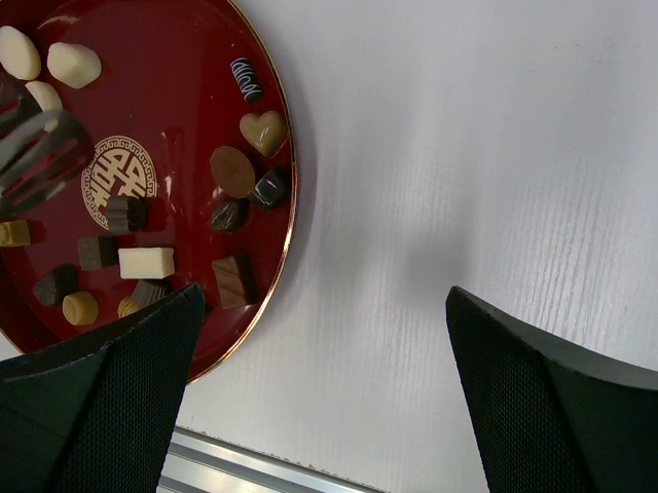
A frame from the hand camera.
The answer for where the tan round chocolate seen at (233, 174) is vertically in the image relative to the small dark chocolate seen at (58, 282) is up.
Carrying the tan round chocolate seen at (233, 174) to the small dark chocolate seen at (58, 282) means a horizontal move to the left in the frame.
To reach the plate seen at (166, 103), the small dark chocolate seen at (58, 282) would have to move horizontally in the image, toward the right.
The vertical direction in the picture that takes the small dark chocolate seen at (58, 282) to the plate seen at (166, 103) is up.
